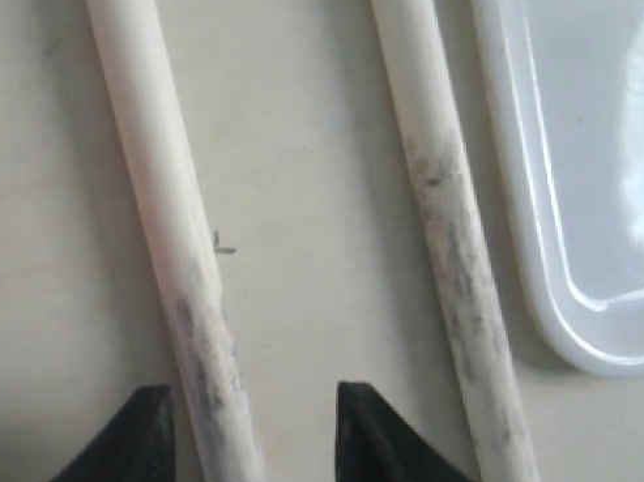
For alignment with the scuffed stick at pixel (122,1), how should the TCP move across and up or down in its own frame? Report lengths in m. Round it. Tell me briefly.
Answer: Go 0.03m left and 0.07m up.
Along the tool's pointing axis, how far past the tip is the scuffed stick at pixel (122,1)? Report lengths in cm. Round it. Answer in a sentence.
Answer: In the pointing direction, the distance still to close between the jaws and the scuffed stick at pixel (122,1) is 5cm.
